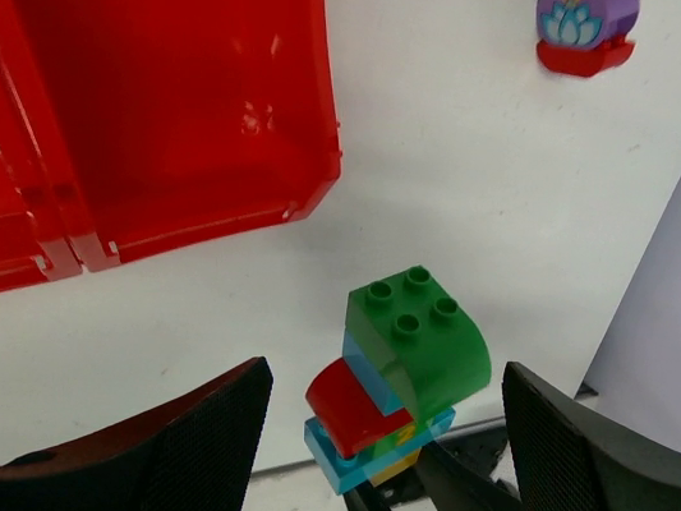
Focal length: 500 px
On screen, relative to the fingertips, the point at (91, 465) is lower.
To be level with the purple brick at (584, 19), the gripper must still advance 10.9 in.
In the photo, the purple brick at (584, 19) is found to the right of the gripper.
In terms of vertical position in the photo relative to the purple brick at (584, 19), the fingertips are further down.
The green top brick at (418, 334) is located 0.7 in from the end effector's fingertips.
